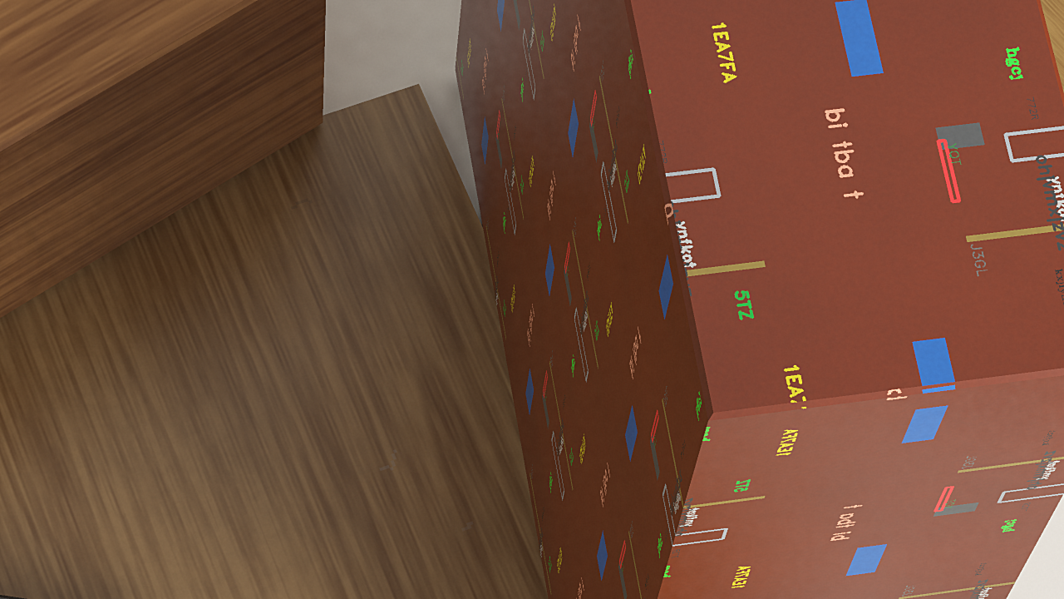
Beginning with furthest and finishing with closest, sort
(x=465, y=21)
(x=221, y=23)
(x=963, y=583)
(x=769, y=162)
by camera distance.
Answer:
(x=465, y=21) → (x=221, y=23) → (x=963, y=583) → (x=769, y=162)

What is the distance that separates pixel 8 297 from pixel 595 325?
0.166 m

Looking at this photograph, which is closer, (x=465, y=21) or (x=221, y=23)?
(x=221, y=23)

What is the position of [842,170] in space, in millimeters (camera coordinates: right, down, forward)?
(44, -18, 506)

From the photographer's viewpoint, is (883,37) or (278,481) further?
(278,481)

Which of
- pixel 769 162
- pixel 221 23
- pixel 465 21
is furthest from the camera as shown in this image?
pixel 465 21

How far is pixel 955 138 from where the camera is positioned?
1.670 ft

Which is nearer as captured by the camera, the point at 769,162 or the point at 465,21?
the point at 769,162

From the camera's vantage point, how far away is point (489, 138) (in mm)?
696

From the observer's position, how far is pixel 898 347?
1.623 feet

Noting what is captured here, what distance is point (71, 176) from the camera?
0.678 meters

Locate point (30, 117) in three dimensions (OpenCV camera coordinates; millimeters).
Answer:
(-93, -34, 652)

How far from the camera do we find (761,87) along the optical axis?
0.510m

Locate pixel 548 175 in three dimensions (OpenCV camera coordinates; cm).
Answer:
(0.3, -2.2, 61.9)

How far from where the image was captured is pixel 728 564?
1.787 ft

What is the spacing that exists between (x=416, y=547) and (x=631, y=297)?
0.540 feet

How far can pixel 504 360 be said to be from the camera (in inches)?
28.10

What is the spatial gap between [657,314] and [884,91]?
0.047 m

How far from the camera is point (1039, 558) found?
705mm

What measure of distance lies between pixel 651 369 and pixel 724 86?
0.048 meters

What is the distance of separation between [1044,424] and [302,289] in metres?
0.239

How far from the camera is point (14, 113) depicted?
65.3 cm
